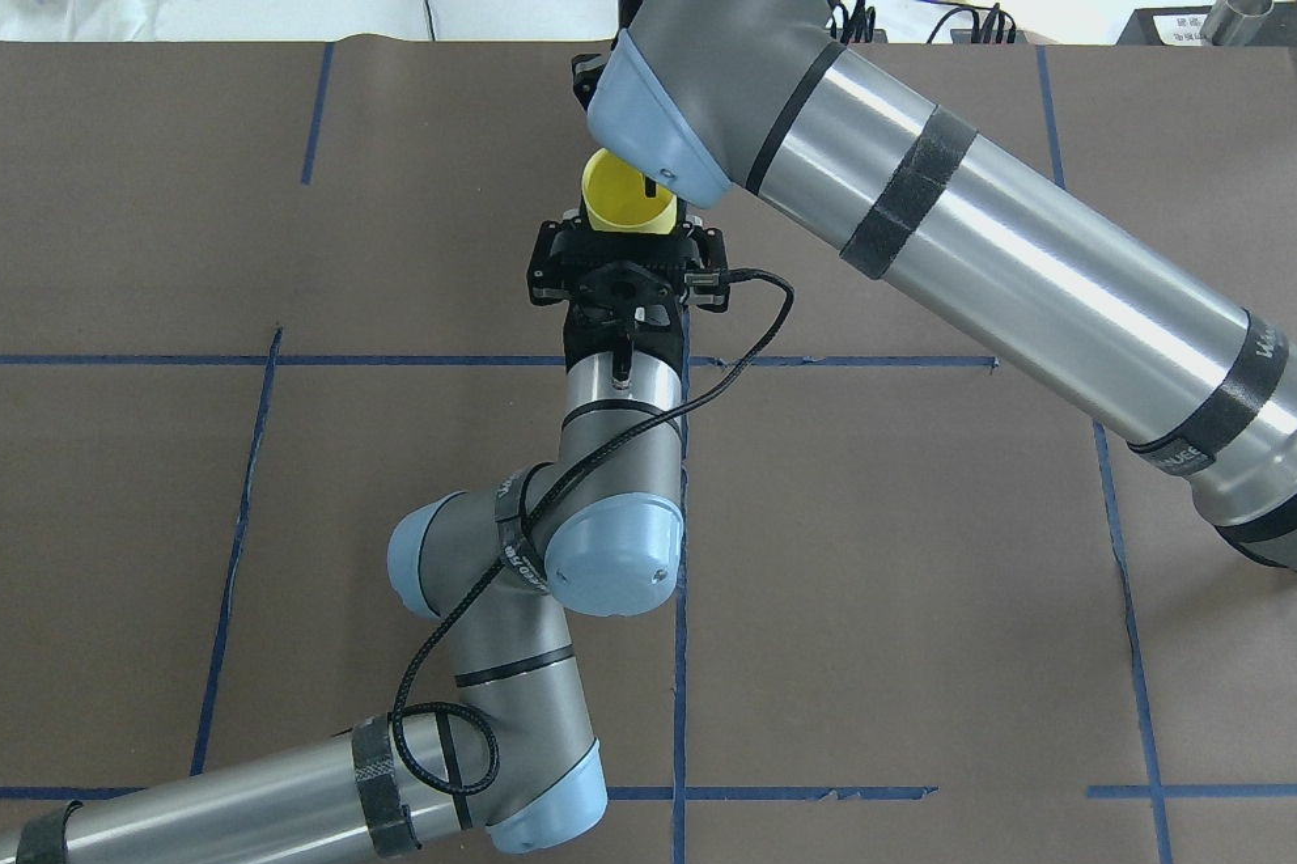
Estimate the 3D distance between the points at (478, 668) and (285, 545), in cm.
37.1
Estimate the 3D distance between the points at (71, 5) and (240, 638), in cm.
91.3
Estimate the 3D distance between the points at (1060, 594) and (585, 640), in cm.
42.4
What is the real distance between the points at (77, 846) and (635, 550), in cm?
32.9
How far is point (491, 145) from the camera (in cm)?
98.5
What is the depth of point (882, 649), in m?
0.797
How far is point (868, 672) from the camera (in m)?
0.792
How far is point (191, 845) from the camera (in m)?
0.489
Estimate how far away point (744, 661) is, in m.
0.795
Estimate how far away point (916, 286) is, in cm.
41.6
